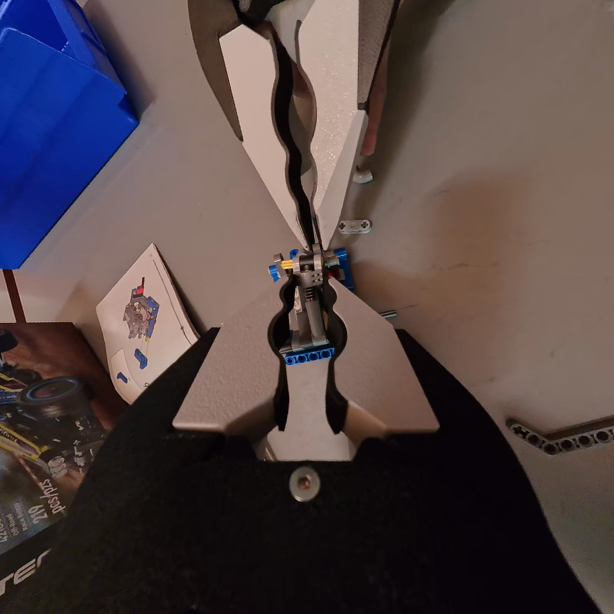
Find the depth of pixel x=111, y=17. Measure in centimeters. I'd say 30.1 cm.
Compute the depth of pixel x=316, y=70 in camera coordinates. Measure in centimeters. Looks like 10.8 cm.
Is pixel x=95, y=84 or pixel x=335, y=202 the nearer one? It's pixel x=335, y=202.
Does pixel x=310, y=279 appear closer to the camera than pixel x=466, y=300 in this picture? yes
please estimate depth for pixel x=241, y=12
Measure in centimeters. It's roughly 11.2 cm from the lens.
